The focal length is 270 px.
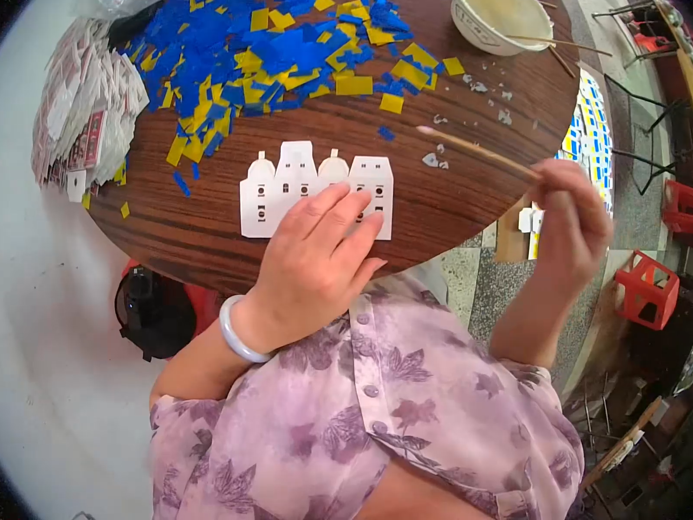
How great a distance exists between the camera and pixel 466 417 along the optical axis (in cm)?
17.8

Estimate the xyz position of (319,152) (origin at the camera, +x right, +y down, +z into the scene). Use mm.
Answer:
(-26, -104, 243)

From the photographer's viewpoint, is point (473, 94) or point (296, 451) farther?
point (473, 94)

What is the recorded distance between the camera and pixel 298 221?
0.702 ft

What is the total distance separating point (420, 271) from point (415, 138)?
22.5 cm

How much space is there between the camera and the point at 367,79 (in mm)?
221

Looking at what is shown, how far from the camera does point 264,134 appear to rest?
0.783ft

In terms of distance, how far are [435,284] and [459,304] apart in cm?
72.2

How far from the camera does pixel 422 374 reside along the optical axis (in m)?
0.23

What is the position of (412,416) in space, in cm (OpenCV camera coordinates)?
(5.4, 13.0, 18.9)

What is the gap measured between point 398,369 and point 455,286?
0.89 m

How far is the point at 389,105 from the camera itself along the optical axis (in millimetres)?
228

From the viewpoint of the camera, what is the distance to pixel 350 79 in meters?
0.22

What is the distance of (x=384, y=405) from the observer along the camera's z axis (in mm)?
203

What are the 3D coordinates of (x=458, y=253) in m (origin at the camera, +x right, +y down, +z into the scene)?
(0.443, -0.026, 0.996)

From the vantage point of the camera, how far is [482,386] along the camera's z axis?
0.20 m

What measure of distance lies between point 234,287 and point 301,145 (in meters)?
0.17

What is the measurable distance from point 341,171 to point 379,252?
8.8cm

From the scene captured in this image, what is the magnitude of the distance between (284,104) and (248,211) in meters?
0.12
